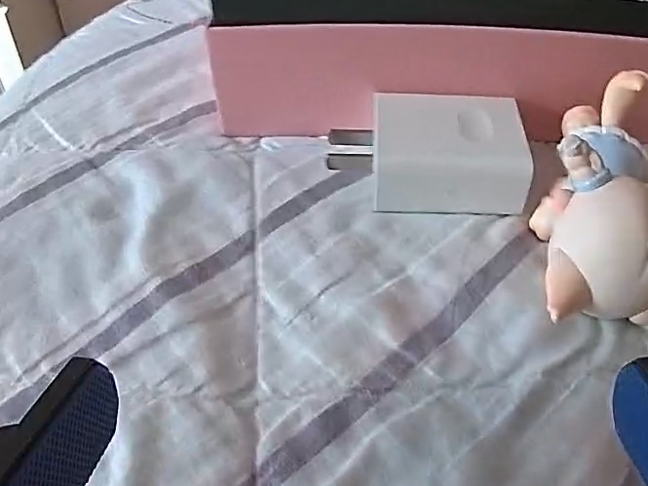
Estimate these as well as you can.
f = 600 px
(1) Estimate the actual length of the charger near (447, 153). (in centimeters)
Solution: 7.0 cm
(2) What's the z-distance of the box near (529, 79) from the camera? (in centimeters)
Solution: 20.1 cm
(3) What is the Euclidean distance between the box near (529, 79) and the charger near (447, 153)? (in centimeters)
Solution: 4.6 cm
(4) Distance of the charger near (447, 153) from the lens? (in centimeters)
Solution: 18.3 cm
